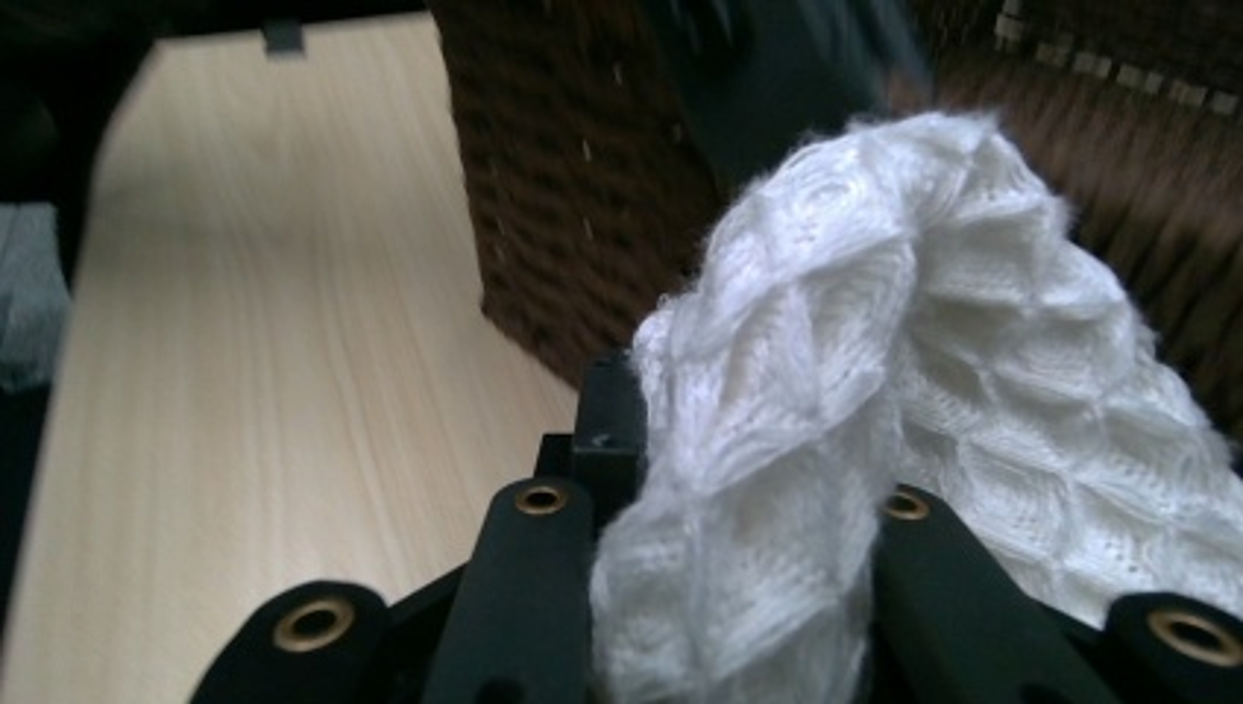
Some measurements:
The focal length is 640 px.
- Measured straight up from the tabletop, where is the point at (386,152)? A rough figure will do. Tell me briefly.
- It's 0.00 metres up.
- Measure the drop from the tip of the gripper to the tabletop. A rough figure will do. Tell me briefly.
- The tips are 0.07 metres up.
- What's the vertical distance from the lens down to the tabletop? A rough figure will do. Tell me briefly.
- The camera is at 0.16 metres.
